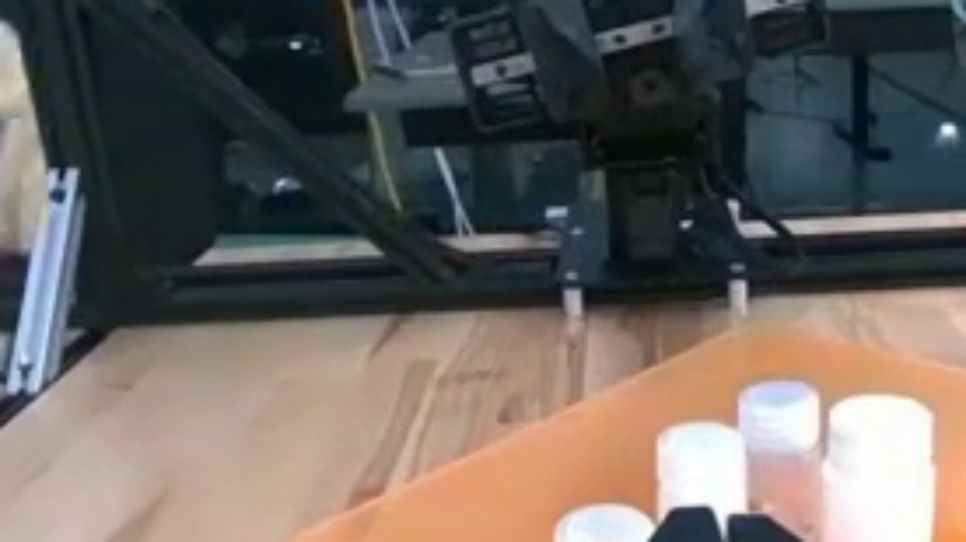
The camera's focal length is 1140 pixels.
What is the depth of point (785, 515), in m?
0.450
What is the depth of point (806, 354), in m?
0.492
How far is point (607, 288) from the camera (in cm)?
73.4
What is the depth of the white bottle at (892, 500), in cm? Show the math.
Physical span: about 3.8 cm
Endpoints: (822, 498), (931, 502)
Span in the image = sqrt((931 - 822)^2 + (502 - 498)^2) = 109 px
Distance = focal length * physical span / span in the image = 1140 * 3.8 / 109 = 39.7 cm
